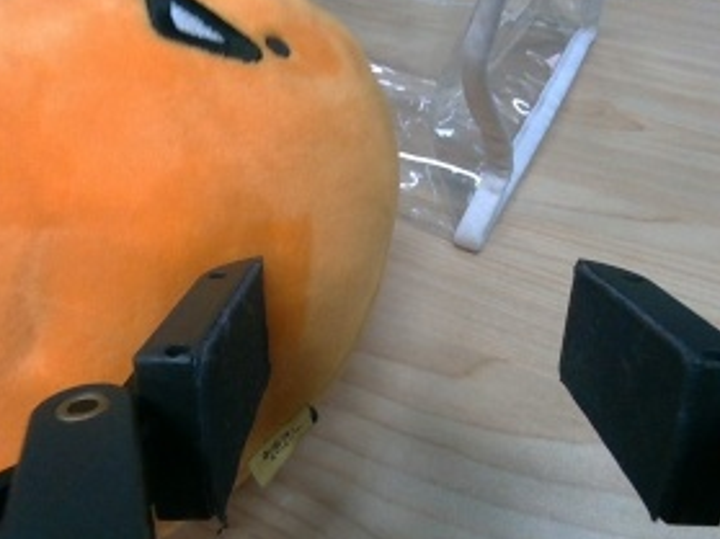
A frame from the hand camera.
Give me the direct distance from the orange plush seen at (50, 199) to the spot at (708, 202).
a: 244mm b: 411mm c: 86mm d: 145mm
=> a
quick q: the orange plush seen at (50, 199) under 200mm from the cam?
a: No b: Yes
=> b
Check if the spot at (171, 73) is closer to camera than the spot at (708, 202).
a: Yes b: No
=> a
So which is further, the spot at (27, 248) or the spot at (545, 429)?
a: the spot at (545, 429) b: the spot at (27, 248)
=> a
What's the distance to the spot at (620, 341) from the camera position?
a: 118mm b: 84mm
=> b
